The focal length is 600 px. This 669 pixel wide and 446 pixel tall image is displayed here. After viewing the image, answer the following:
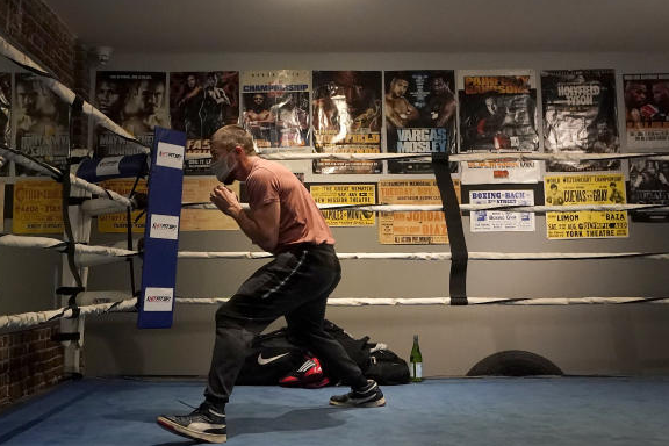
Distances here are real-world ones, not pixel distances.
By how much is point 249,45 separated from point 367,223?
4.99 feet

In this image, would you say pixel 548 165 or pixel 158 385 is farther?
pixel 548 165

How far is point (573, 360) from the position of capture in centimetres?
420

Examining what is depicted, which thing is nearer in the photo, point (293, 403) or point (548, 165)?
point (293, 403)

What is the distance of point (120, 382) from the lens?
3026mm

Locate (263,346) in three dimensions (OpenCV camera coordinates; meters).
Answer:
(-0.38, 0.65, 3.14)

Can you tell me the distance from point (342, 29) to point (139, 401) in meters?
2.71

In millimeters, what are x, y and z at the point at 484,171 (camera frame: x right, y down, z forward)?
(1059, -364, 4269)

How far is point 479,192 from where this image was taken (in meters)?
4.25

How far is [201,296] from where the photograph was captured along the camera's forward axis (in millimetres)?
4154

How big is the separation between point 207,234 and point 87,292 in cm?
145

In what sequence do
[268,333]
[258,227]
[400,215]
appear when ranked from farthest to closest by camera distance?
[400,215] → [268,333] → [258,227]

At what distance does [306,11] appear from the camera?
12.4ft

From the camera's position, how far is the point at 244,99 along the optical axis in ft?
14.3

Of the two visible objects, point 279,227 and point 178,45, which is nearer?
point 279,227

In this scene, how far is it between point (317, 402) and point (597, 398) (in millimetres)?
1204

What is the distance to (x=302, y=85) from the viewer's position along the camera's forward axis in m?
4.38

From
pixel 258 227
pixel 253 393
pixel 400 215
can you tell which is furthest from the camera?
pixel 400 215

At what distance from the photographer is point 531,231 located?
4268 millimetres

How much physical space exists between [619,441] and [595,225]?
2708mm

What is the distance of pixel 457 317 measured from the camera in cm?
417

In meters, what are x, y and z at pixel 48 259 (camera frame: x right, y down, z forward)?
(-1.55, 0.20, 3.19)

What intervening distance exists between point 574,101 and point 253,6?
2408mm
